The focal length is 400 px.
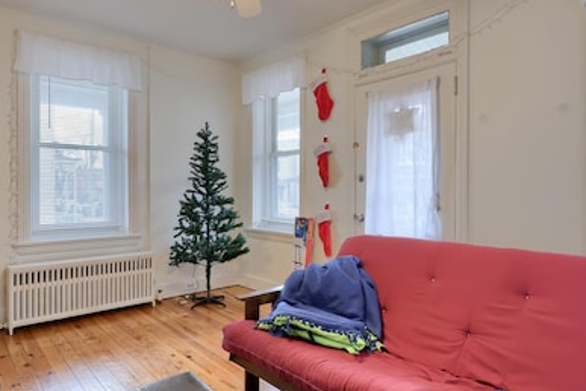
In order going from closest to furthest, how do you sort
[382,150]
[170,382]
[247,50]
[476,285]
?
[170,382] → [476,285] → [382,150] → [247,50]

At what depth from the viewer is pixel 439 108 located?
9.10ft

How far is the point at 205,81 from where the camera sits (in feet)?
14.5

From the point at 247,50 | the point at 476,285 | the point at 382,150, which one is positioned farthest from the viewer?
the point at 247,50

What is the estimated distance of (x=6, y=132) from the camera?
334cm

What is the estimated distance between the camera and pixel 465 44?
263 centimetres

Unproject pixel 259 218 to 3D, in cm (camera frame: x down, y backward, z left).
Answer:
(27, -459, 37)

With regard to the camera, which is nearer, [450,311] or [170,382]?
[170,382]

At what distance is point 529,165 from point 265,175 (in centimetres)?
276

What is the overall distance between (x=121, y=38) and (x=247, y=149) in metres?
1.63

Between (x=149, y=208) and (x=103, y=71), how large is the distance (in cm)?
133

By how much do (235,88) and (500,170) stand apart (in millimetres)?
3136

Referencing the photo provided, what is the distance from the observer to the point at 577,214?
2143 mm

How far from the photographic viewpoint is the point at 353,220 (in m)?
3.38

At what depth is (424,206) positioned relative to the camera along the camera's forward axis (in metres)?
2.87

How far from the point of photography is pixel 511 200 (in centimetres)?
241

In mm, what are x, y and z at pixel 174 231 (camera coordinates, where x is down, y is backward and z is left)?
(370, -4215, 1223)

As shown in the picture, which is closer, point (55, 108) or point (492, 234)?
point (492, 234)

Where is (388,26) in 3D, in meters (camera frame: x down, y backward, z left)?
(-1.31, -3.10, -0.74)

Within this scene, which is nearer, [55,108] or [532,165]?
[532,165]

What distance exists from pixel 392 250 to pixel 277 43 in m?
2.69

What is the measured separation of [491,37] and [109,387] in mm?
3135

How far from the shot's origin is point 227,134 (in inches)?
182
